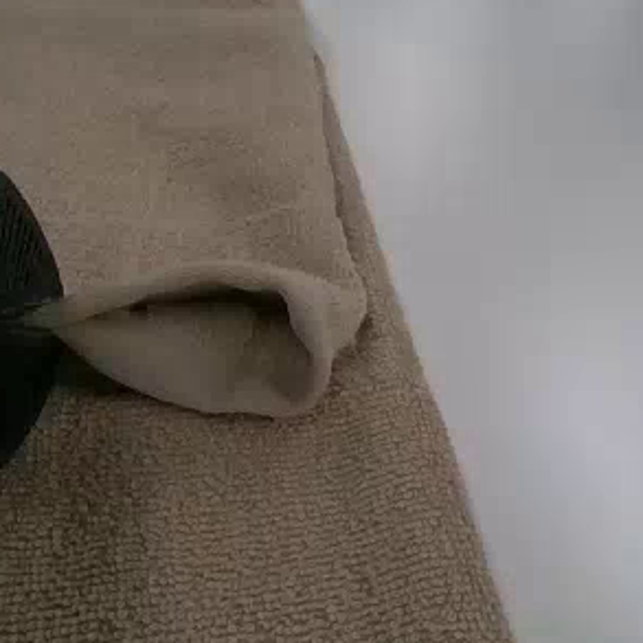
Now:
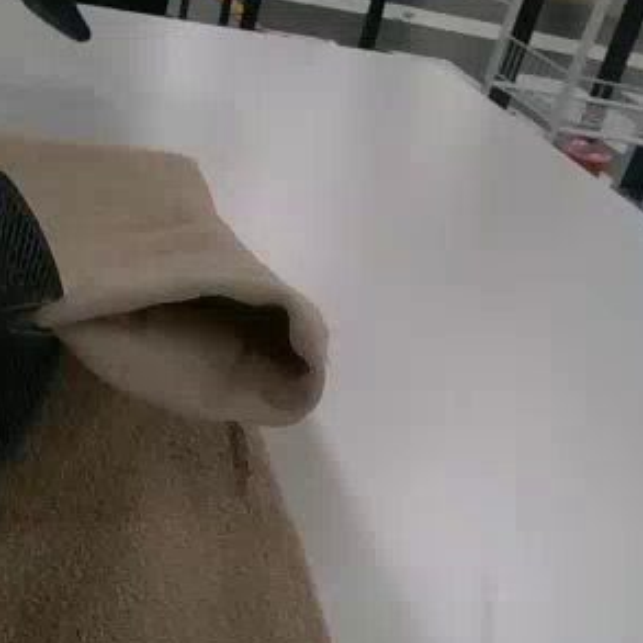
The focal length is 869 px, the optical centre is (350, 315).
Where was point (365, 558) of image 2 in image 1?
[527, 451]
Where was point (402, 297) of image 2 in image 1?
[566, 128]
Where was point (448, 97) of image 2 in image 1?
out of view
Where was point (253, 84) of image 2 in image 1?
out of view
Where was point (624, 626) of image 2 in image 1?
out of view
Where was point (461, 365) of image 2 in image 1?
out of view
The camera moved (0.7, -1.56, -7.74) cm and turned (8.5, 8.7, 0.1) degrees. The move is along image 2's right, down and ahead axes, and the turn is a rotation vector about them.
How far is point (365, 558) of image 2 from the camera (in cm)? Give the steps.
Same point in image 1: (527, 451)
Lens distortion: small
Without the rotation = (527, 451) rotated by (-8.5, -8.7, -0.1) degrees = (397, 583)
Disparity in x = 397 − 365 = 32 px
Pixels from centre = 397 − 350 = 47 px
Depth = (focal length × move right − pixels from centre × move ahead) / disparity = (869 × 0.7 − 47 × (-7.74)) / 32 = (608.3 − (-363.78)) / 32 = 972.08 / 32 = 30.4 cm
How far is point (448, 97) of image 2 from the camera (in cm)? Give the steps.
Same point in image 1: out of view, so can't triangulate
Depth by eye ≈ 88.8 cm
